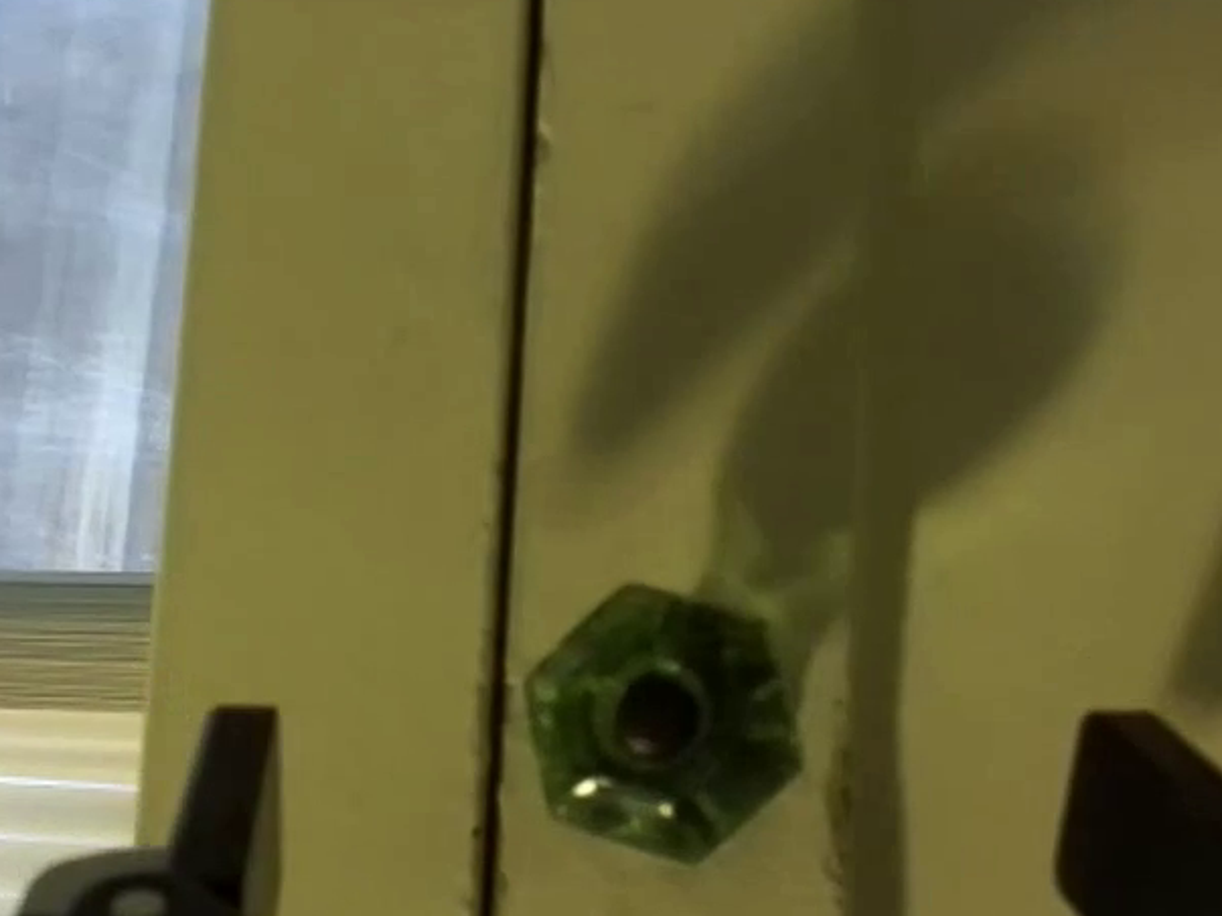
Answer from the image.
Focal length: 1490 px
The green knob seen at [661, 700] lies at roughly 150 mm from the camera.
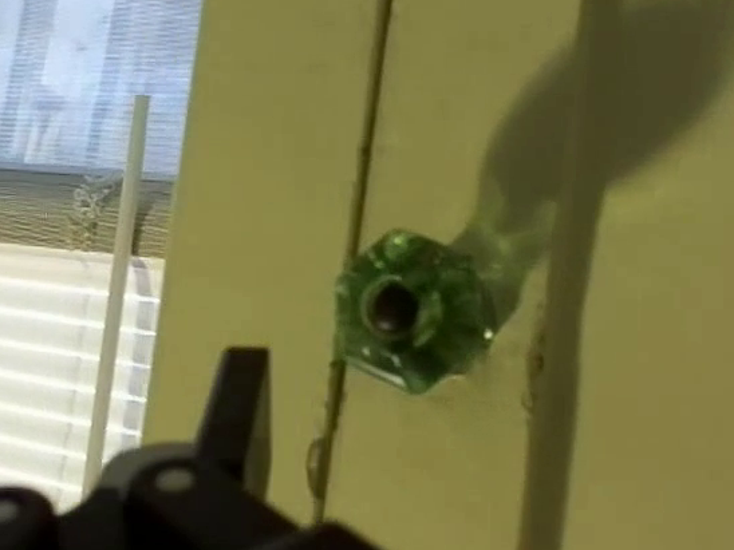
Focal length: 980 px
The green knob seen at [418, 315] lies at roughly 171 mm from the camera.
